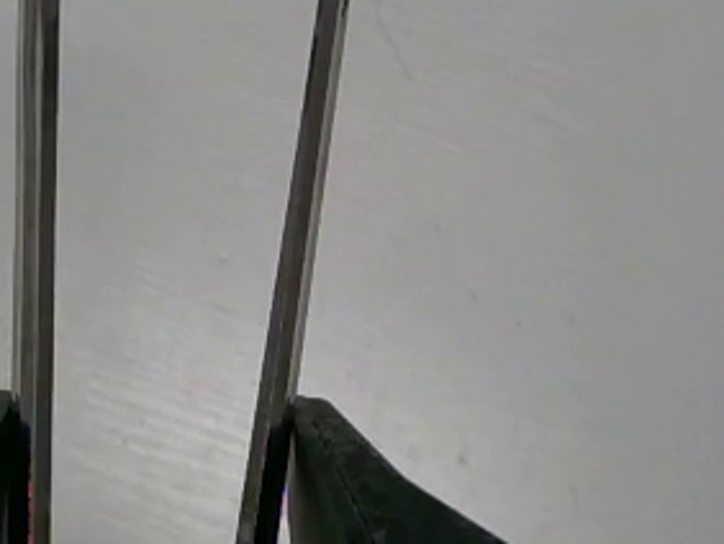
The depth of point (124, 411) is 13.5 inches.
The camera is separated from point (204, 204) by 14.5 inches.
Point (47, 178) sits 14.1 inches from the camera.
